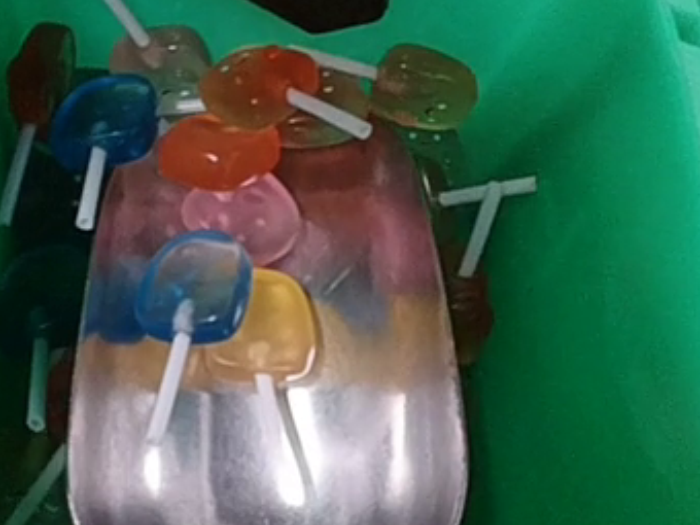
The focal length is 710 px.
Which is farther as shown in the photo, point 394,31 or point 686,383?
point 394,31

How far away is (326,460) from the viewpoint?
96 mm

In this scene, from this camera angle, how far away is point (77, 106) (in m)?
0.117

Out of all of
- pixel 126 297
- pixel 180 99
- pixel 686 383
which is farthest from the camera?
pixel 180 99

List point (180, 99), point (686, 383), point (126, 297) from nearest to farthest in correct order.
point (686, 383) < point (126, 297) < point (180, 99)

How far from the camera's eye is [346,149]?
12.8 cm

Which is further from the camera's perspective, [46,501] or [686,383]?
[46,501]

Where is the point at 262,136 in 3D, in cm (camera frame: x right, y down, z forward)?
(-1.5, -2.2, 12.3)

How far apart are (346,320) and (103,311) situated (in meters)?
0.038

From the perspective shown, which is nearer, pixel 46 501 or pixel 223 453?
pixel 223 453

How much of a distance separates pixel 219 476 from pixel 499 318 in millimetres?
69

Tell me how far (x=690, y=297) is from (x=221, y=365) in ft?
0.218

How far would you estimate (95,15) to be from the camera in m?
0.121

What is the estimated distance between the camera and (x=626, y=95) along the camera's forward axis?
0.102m

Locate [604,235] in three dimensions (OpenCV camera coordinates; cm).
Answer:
(4.0, -0.5, 10.7)

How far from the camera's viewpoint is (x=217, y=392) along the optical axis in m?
0.099

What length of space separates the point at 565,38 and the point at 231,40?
6.1cm

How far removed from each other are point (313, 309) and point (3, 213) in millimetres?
63

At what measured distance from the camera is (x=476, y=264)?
143 mm

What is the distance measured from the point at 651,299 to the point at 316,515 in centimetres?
5.5

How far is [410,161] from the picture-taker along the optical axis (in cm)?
12.8

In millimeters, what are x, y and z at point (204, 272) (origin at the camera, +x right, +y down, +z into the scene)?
(-22, 1, 107)

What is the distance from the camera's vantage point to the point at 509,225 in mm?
139
